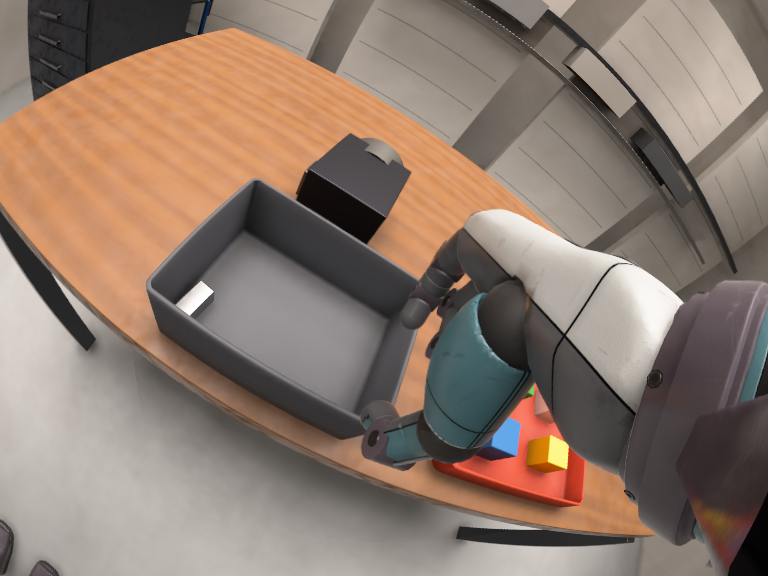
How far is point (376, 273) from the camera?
37.8 centimetres

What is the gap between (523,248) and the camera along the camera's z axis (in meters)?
0.099

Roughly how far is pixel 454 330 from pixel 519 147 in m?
2.402

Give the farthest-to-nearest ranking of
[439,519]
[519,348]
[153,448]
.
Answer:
[439,519] > [153,448] > [519,348]

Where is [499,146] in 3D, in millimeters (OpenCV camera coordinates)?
(982, -1203, 2451)

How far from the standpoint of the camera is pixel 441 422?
0.361 feet

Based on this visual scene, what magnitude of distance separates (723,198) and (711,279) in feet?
3.595

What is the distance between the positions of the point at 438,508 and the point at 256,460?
745mm

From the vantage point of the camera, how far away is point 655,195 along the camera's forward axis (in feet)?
7.027

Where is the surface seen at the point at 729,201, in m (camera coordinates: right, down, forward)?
(2.877, -0.720, 1.503)

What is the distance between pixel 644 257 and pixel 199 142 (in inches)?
125.53

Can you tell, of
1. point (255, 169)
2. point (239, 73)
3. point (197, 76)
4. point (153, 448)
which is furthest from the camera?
point (153, 448)

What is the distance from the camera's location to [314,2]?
1636 mm

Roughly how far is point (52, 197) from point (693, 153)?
3.135 metres

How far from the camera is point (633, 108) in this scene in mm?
1499

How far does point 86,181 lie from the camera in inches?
11.82

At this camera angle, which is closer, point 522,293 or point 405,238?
point 522,293

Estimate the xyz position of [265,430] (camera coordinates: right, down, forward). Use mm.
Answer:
(-125, 150, 303)

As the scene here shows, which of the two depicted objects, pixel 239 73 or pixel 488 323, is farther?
pixel 239 73

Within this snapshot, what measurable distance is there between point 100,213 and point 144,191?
71 millimetres

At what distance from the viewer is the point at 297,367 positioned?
13.41 inches

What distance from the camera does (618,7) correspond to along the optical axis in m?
1.244

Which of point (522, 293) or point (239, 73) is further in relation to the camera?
point (239, 73)
